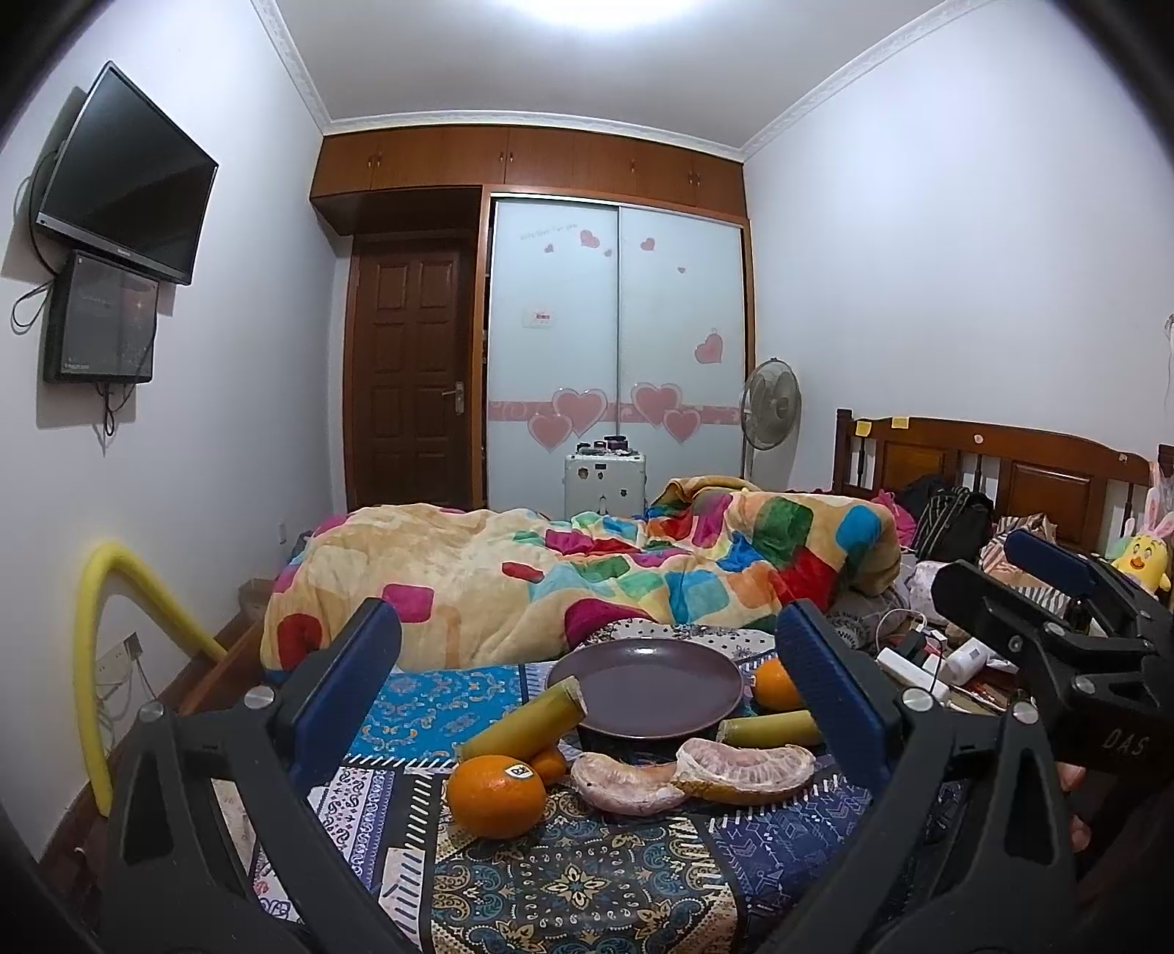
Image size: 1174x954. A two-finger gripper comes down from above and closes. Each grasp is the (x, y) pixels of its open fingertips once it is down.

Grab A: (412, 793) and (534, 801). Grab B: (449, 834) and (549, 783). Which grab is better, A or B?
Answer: B

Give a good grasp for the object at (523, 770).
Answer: [[441, 801], [555, 804]]

